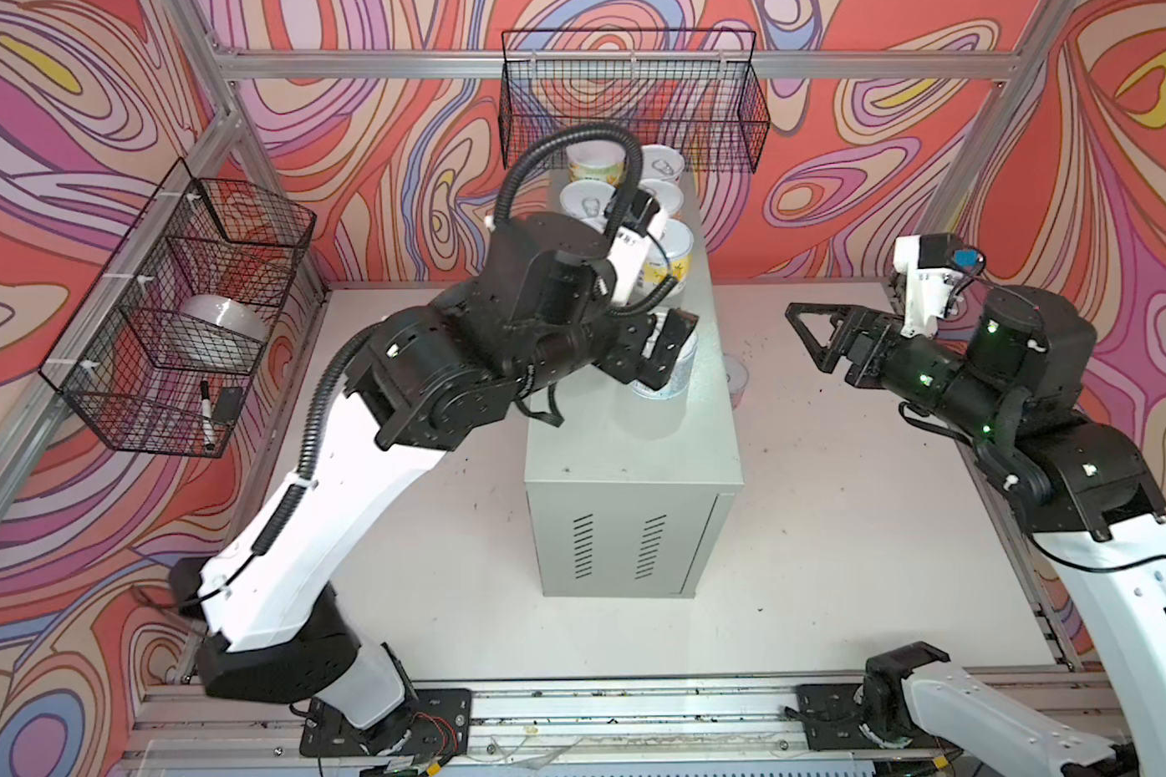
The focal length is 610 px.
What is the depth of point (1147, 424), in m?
0.732
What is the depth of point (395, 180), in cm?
109.1
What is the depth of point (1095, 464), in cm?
41.6
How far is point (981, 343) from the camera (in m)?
0.457
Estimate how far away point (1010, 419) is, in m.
0.444
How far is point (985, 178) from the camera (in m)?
1.041
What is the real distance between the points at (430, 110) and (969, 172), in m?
0.927
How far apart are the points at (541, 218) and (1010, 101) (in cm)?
94.3
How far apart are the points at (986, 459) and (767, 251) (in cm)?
82.4
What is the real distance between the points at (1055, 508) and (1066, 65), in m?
0.766
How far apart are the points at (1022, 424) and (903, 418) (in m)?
0.102
